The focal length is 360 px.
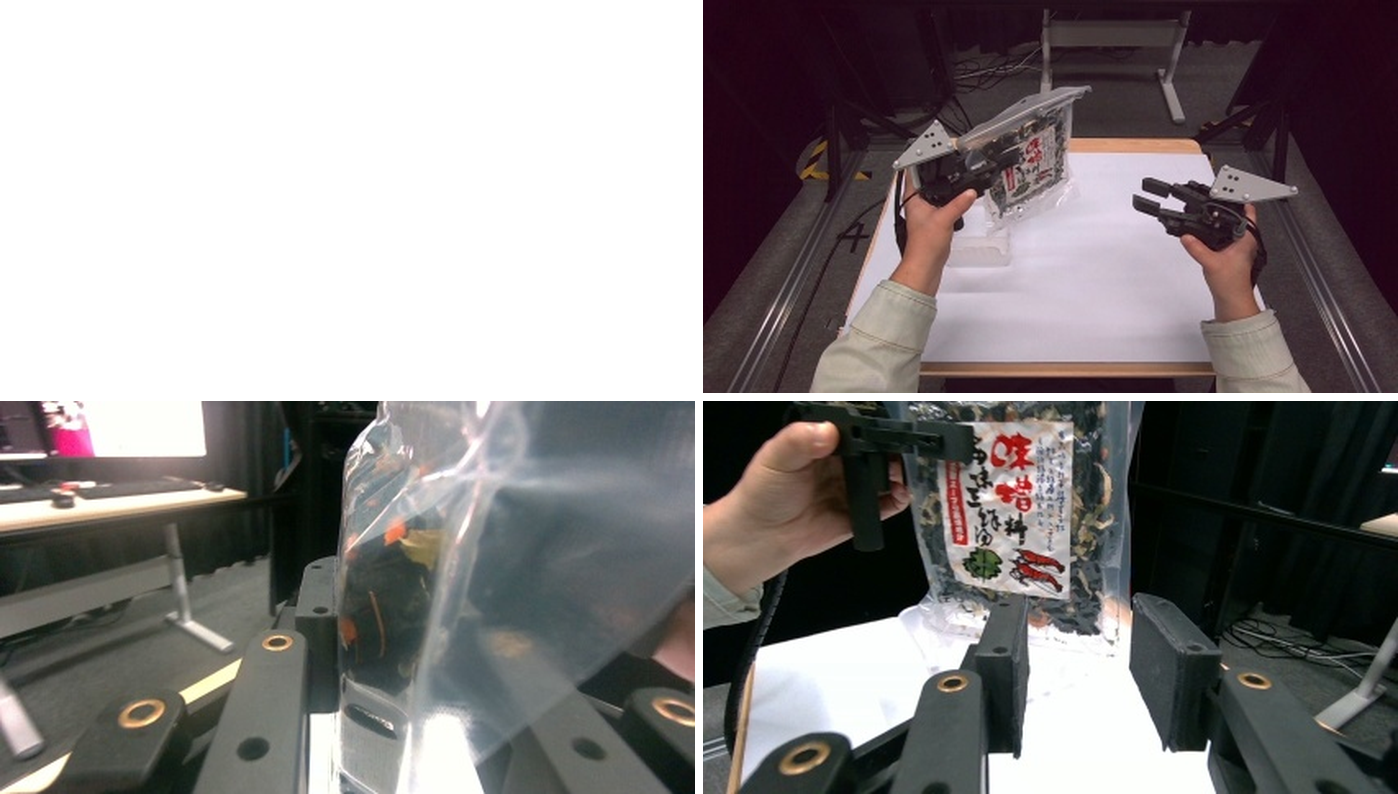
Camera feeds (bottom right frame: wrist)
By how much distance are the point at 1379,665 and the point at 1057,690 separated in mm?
1535

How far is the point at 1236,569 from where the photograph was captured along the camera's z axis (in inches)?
61.58

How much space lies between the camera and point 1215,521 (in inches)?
59.21

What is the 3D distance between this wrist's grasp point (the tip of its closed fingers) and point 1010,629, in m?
0.03

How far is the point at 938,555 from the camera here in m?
0.28

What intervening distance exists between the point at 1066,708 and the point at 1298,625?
6.707ft

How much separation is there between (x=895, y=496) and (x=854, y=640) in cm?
31.6

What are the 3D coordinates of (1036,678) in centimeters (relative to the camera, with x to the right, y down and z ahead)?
(-1.5, 9.4, 41.3)

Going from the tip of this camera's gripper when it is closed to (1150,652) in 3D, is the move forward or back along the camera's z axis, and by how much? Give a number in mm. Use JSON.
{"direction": "back", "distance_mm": 23}

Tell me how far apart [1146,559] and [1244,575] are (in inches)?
18.60

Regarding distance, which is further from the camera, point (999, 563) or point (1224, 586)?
point (1224, 586)

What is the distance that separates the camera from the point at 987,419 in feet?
0.74

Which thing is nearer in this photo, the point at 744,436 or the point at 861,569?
the point at 744,436

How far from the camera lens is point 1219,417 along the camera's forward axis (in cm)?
137.4

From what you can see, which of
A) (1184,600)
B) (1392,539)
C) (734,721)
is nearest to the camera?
(734,721)

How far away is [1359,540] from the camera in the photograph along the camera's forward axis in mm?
879

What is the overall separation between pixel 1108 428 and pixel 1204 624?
168.4cm

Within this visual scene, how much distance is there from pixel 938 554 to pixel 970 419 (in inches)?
4.11

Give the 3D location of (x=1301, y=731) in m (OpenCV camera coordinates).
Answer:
(0.039, 0.021, 0.055)

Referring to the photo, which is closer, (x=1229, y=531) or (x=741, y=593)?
(x=741, y=593)

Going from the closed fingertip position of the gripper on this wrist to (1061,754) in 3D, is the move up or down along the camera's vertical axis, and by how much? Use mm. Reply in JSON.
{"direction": "down", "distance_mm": 153}

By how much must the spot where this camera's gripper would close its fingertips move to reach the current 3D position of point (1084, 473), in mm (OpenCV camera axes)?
(13, -84, 110)

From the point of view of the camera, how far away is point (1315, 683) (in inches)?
61.65

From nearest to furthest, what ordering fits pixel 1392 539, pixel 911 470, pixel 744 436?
pixel 911 470 < pixel 1392 539 < pixel 744 436

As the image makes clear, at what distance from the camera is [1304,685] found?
1548 mm

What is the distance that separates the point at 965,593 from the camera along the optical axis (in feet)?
0.96

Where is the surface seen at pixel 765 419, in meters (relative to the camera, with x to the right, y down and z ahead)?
(-0.776, -0.486, 0.968)
